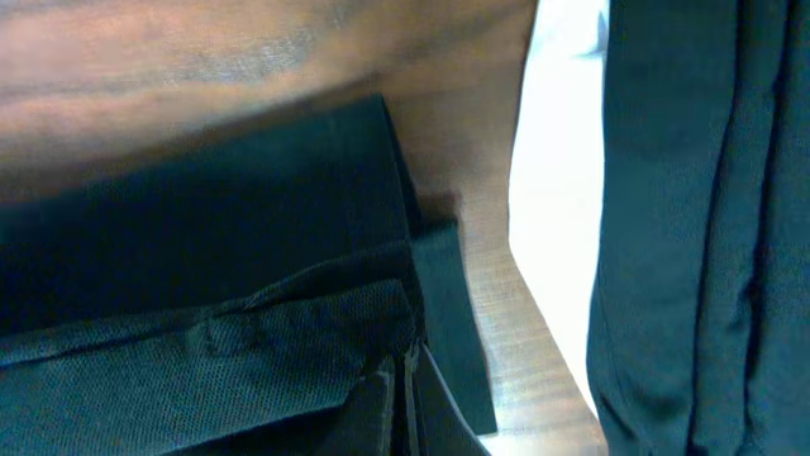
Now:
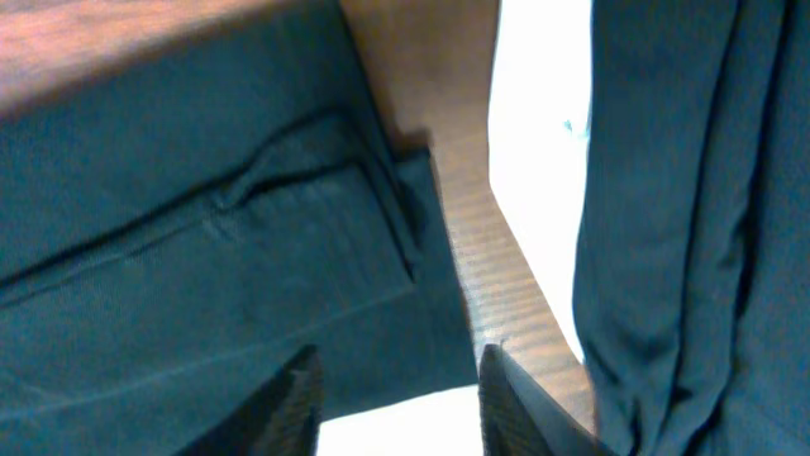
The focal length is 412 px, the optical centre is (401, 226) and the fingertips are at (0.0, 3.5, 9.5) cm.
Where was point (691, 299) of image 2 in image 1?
[702, 361]
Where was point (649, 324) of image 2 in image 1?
[662, 382]
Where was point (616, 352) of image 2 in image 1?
[630, 408]
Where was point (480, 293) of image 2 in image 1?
[499, 345]
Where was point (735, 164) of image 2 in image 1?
[739, 235]
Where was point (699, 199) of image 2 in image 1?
[705, 268]
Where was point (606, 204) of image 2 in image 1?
[618, 268]
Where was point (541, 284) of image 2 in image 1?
[556, 339]
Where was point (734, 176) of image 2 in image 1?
[738, 247]
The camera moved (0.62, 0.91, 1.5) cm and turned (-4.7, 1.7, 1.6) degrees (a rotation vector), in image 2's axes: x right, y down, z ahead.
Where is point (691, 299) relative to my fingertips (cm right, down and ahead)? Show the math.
Match in image 1: (702, 361)
Lens distortion: small, but the point shifts too little to triangulate reliably
Depth by eye ≈ 16.4 cm
Right of the camera ≈ 11.7 cm
Down from the camera ≈ 3.0 cm
From the fingertips = (right, down, depth) − fingertips = (11.7, 3.0, 16.4) − (0.0, 3.5, 9.5) = (11.7, -0.5, 6.9) cm
Between the fingers? no
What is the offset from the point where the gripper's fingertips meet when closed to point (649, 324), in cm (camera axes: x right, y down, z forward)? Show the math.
Match in image 1: (662, 382)
Lens distortion: small, but the point shifts too little to triangulate reliably
Depth by eye ≈ 17.2 cm
Right of the camera ≈ 10.5 cm
Down from the camera ≈ 4.2 cm
From the fingertips = (right, down, depth) − fingertips = (10.5, 4.2, 17.2) − (0.0, 3.5, 9.5) = (10.5, 0.7, 7.7) cm
Between the fingers? no
